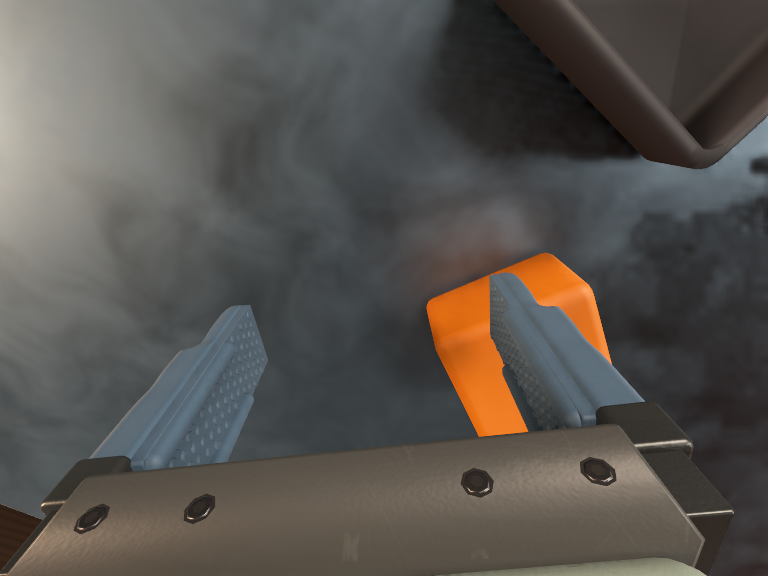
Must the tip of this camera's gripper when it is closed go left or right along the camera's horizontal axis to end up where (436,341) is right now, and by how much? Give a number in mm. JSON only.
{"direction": "right", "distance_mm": 30}

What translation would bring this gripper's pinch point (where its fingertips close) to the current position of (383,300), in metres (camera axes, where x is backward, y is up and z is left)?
(-0.065, 0.006, -0.004)

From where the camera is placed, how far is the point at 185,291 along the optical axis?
21.5 centimetres

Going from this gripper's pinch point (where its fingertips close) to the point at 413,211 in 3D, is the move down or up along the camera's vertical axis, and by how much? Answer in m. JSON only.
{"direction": "up", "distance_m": 0.053}

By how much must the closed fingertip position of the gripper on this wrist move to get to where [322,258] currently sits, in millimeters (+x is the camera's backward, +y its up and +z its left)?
(-54, 29, 29)

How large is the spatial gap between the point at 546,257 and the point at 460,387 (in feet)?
0.266

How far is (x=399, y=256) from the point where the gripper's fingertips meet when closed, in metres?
0.063

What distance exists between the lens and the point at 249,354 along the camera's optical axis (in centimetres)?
14.3

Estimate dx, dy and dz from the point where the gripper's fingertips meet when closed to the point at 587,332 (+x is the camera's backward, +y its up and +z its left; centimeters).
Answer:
(-1.6, -0.7, -9.7)

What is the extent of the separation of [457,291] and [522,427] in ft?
0.256

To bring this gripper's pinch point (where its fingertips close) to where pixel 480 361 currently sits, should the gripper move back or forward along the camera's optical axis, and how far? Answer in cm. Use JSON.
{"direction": "forward", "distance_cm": 2.3}

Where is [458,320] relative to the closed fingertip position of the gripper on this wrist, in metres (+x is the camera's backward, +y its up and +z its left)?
(-0.029, -0.003, -0.041)

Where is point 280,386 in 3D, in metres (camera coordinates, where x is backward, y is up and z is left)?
(-0.244, -0.065, 0.068)

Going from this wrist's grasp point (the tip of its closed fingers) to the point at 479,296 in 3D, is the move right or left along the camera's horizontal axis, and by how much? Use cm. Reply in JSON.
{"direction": "right", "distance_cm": 5.4}

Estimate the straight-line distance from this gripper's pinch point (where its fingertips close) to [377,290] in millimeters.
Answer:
63

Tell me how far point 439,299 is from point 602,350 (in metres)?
0.082

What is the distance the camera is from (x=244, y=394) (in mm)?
134

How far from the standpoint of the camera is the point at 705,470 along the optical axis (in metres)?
0.281

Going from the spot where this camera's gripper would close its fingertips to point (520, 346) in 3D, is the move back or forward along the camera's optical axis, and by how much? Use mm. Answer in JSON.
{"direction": "back", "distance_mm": 48}

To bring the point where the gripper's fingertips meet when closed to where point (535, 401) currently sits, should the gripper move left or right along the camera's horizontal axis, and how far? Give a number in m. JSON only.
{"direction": "right", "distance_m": 0.048}
